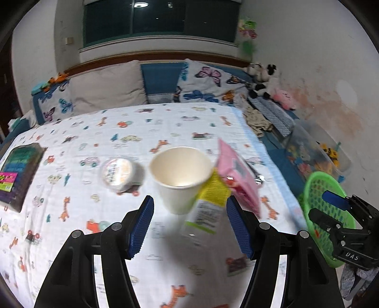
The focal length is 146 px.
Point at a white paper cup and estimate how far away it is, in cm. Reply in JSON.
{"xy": [180, 176], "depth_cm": 20.8}
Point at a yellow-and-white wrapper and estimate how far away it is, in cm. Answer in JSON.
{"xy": [210, 205], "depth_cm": 17.0}
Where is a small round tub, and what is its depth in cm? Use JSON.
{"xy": [118, 171], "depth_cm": 22.7}
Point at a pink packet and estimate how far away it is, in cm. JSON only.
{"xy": [237, 179], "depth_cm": 17.7}
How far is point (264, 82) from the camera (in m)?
1.001
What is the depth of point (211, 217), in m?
0.158
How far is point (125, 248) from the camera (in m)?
0.060
